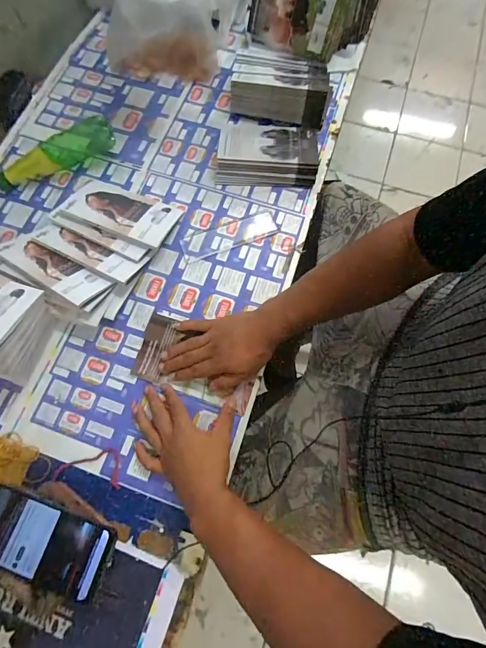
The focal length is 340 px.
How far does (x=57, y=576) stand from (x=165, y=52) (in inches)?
33.81

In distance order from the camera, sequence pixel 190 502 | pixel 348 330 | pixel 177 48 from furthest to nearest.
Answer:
pixel 177 48
pixel 348 330
pixel 190 502

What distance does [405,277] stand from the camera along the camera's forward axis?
413 mm

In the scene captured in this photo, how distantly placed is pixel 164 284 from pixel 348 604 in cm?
44.3

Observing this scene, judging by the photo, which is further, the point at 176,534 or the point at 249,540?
the point at 176,534

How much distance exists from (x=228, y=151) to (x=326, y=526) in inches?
23.21

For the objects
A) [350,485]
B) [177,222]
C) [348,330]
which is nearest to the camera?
[350,485]

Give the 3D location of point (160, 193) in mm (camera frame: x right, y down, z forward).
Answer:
(-149, -237, 600)

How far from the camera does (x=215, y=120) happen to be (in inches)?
25.34

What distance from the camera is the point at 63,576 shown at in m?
0.400

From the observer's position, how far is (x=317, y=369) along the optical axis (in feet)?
1.724

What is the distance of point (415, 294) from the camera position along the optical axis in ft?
1.585

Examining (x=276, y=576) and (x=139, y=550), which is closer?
(x=276, y=576)

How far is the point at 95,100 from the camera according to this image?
65.7cm

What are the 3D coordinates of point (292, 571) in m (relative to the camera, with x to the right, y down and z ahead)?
(0.046, 0.229, 0.340)

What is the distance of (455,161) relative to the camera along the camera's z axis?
1473 millimetres

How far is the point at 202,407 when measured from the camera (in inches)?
19.60

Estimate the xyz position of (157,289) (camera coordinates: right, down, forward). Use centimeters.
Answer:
(-13.9, -5.7, 54.7)

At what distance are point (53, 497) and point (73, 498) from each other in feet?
0.074

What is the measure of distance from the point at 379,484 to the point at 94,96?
83.3 centimetres

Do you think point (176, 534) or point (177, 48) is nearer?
point (176, 534)

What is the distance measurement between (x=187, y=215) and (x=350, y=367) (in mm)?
364

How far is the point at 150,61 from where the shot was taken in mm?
662
